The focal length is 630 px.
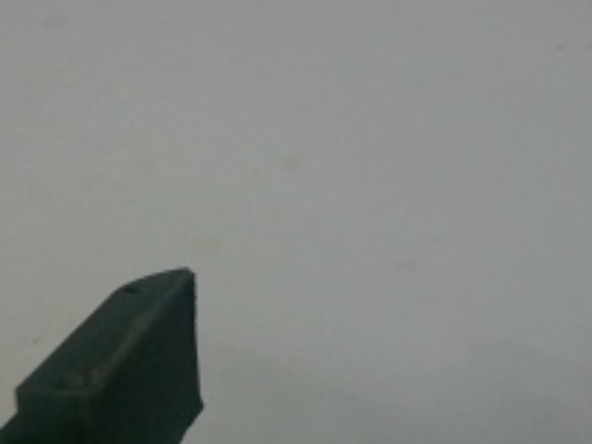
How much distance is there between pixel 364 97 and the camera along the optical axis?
23.5cm

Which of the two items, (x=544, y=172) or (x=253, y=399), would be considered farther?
(x=544, y=172)

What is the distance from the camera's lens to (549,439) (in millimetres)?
129

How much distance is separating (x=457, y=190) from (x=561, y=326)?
0.06 m

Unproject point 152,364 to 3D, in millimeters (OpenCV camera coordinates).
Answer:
(-18, 18, 80)

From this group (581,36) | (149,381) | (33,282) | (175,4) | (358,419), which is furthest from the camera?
(175,4)

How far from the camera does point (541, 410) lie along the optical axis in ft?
0.44

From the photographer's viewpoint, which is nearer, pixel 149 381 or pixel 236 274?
pixel 149 381

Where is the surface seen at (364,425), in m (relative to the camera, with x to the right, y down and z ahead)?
(0.015, 0.046, 0.138)

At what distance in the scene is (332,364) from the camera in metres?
0.15

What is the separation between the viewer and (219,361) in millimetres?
155

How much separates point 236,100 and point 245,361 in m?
0.12

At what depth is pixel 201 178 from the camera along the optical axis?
0.21m

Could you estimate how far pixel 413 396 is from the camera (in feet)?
0.46

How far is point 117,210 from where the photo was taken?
20.1 centimetres

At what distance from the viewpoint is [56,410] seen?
0.07m

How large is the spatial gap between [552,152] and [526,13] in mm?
100

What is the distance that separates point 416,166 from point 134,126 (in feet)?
0.34

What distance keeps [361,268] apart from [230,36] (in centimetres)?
14.8

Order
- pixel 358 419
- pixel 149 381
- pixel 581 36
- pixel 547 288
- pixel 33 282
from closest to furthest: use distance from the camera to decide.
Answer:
1. pixel 149 381
2. pixel 358 419
3. pixel 547 288
4. pixel 33 282
5. pixel 581 36

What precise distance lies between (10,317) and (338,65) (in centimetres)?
15.1

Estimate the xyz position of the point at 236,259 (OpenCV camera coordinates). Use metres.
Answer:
(-0.016, 0.011, 0.180)

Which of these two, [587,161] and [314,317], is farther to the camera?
[587,161]
